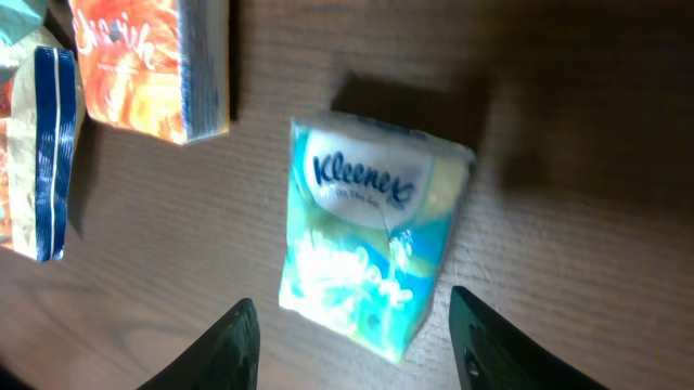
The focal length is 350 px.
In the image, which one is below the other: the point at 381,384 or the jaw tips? the point at 381,384
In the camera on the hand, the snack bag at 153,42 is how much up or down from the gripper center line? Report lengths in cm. 6.9 centimetres up
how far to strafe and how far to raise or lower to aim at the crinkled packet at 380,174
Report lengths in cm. 0.9 centimetres to the right and 3.7 centimetres up
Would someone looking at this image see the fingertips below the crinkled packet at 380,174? yes
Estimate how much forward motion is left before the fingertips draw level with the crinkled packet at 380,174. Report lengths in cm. 1.4 centimetres
